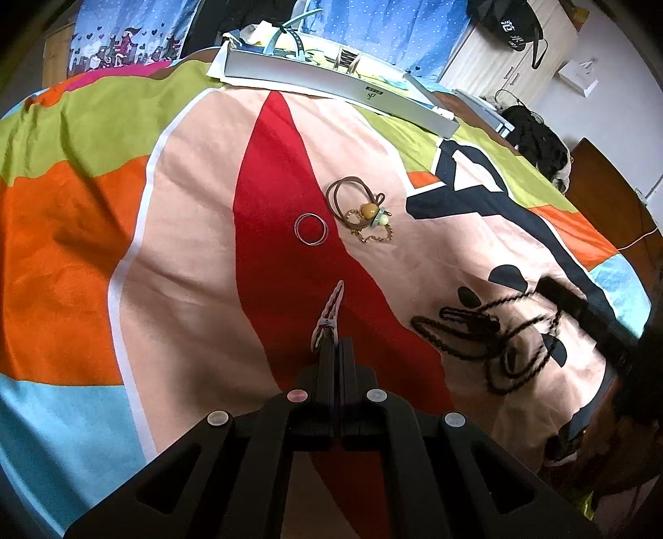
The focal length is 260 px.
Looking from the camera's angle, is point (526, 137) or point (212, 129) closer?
point (212, 129)

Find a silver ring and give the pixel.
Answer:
[311, 229]

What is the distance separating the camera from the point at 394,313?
0.642 ft

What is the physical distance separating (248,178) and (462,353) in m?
0.23

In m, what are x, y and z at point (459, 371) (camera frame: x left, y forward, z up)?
(-0.094, 0.164, -0.068)

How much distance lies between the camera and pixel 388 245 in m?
0.26

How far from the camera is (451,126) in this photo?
31.0 centimetres

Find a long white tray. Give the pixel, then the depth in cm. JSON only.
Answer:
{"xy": [332, 85], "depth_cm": 23.9}

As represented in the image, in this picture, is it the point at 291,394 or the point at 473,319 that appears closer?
the point at 291,394

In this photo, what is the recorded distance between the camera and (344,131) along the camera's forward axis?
0.836 feet

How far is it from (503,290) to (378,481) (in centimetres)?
26.0

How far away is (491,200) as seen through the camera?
33.7cm

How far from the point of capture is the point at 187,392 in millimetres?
97

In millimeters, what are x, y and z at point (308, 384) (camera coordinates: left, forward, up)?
(9, 88, -38)

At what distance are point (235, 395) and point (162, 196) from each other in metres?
0.15

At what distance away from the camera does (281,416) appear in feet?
0.23

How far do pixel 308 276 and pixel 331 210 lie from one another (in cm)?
8.1

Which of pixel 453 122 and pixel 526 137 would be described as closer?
pixel 453 122

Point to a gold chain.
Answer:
(373, 238)

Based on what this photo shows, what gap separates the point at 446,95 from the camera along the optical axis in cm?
50.0
